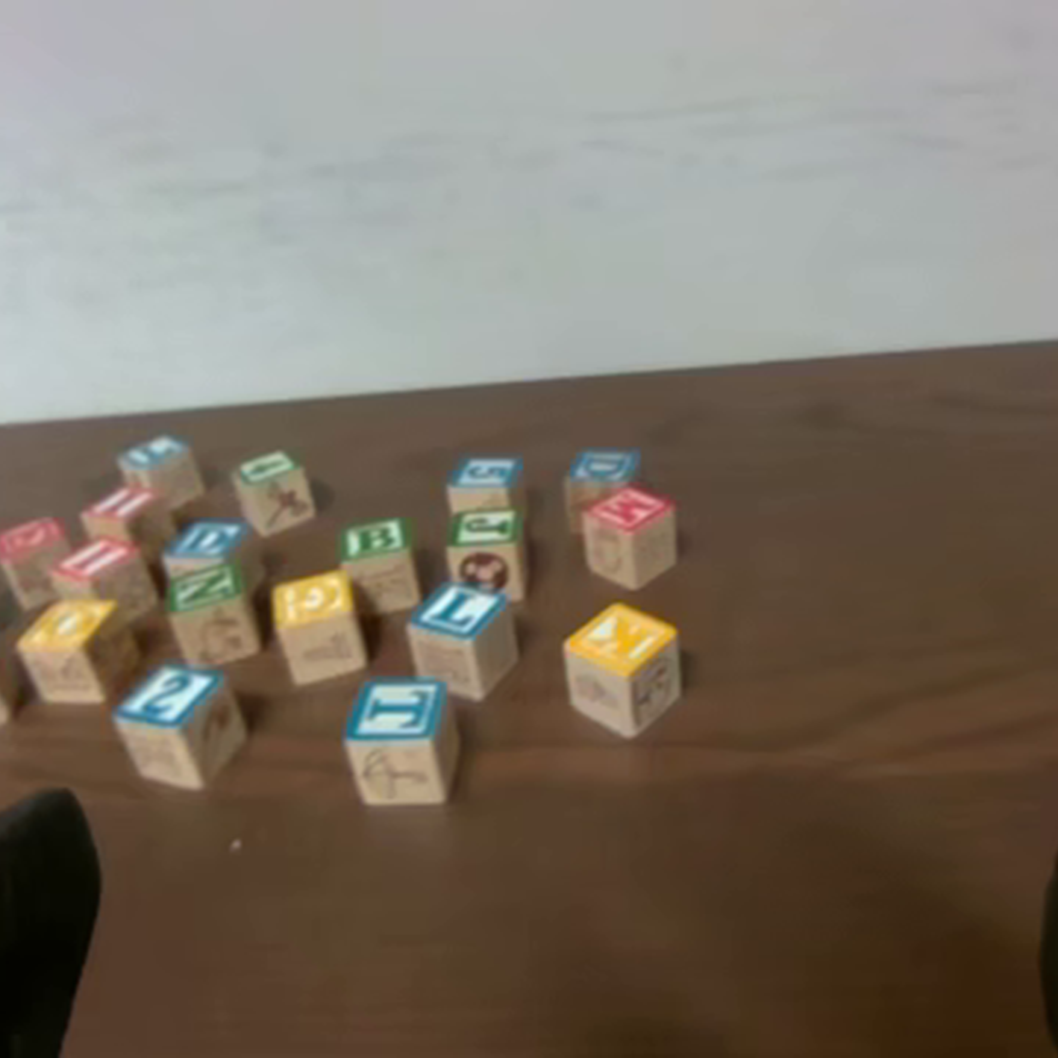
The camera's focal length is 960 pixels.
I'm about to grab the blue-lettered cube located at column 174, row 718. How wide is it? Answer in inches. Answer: about 1.8 in
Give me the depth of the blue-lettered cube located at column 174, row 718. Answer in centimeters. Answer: about 32.6 cm
